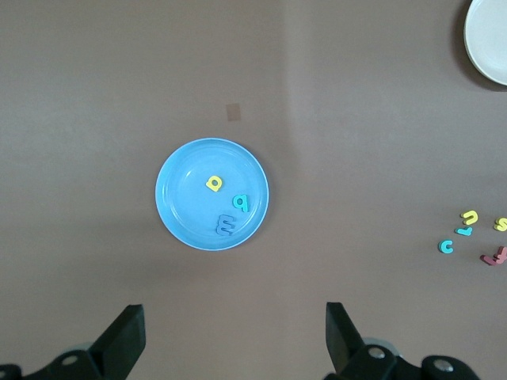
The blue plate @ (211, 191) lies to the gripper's left.
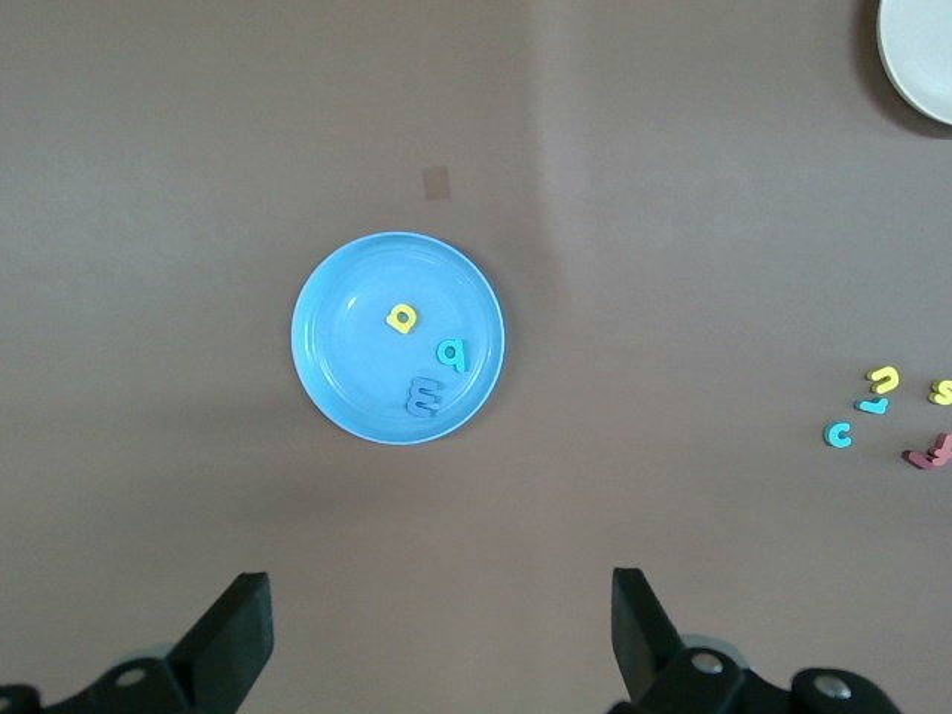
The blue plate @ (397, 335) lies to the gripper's left.
